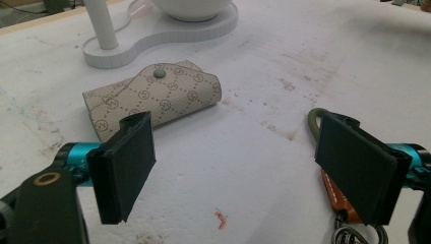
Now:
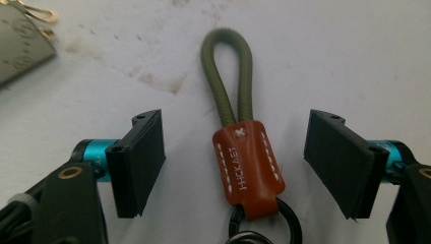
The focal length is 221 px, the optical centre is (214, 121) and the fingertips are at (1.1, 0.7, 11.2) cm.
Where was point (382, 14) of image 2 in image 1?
out of view
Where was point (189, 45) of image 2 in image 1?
[297, 114]
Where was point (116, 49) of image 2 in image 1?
[251, 107]
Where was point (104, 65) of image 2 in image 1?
[245, 115]
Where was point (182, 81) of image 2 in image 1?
[295, 134]
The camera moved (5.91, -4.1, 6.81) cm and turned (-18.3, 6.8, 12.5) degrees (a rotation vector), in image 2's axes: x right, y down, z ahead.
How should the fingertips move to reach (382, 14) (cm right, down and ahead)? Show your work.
In image 1: out of view, so can't triangulate
Depth by eye ≈ 15.2 cm
Right of the camera ≈ 11.7 cm
Down from the camera ≈ -7.4 cm
From the fingertips = (right, down, depth) − fingertips = (11.7, -7.4, 15.2) − (1.1, 0.7, 11.2) = (10.6, -8.1, 4.0) cm
Between the fingers? no
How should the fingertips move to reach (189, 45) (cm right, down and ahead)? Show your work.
In image 1: (297, 114)
Lens distortion: small
With the camera's turn undone = (297, 114) rotated by (18.3, -6.8, -12.5) degrees = (262, 26)
Parallax in x = 262 − 189 = 73 px
Pixels from centre = 262 − 214 = 48 px
Depth = (focal length × move right − pixels from centre × move ahead) ÷ parallax = (221 × 5.91 − 48 × 6.81) ÷ 73 = (1306.11 − 326.88) ÷ 73 = 979.23 ÷ 73 = 13.4 cm
Right of the camera = (x − centre x) × depth ÷ focal length = (189 − 214) × 13.4 ÷ 221 = -1.5 cm
Down from the camera = (y − centre y) × depth ÷ focal length = (45 − 121) × 13.4 ÷ 221 = -4.6 cm
From the fingertips = (right, down, depth) − fingertips = (-1.5, -4.6, 13.4) − (1.1, 0.7, 11.2) = (-2.6, -5.3, 2.2) cm
Between the fingers? no
